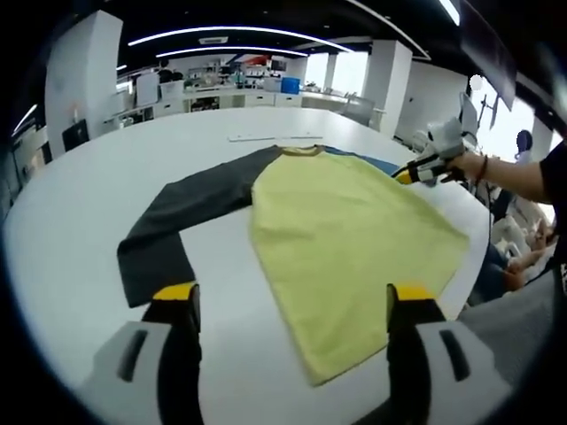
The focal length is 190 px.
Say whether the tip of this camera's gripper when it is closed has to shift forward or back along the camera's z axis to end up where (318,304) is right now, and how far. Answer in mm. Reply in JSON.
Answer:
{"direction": "forward", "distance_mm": 36}

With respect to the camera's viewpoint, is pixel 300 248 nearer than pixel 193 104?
Yes

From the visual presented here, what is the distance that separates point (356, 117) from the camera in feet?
8.184

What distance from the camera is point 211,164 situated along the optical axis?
35.3 centimetres

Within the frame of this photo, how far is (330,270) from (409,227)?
173 millimetres

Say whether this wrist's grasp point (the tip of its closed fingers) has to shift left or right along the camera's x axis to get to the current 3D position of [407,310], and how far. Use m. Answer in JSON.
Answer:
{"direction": "right", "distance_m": 0.061}

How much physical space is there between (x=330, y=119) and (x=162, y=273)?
94.1 centimetres

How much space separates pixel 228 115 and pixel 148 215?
682mm

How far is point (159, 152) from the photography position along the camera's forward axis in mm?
388

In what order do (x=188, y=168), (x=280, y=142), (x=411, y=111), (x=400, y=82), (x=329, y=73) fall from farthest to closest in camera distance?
(x=329, y=73) → (x=411, y=111) → (x=400, y=82) → (x=280, y=142) → (x=188, y=168)

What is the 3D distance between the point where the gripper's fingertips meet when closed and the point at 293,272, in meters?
0.065

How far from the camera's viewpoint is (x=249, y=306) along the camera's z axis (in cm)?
15.2

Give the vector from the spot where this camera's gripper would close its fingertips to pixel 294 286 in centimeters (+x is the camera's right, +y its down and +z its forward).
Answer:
(0.5, 2.7, 5.0)

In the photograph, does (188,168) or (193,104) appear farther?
(193,104)

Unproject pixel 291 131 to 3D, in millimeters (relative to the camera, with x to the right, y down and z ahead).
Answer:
(-2, -256, 591)

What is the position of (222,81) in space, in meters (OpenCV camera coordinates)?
(-2.140, -3.939, 4.539)

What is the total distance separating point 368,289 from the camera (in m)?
0.176

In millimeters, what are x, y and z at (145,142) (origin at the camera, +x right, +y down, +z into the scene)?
(-479, -213, 446)

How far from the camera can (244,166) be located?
35.1 centimetres

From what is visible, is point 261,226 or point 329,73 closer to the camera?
point 261,226

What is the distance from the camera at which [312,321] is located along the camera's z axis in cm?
14.5

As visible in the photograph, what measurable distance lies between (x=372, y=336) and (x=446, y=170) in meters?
0.346

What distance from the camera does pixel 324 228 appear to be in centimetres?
24.4

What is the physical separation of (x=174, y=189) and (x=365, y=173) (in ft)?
1.257

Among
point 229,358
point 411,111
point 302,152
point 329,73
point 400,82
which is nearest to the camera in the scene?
point 229,358

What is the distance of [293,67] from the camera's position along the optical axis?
5653 millimetres

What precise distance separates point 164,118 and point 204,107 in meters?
4.204
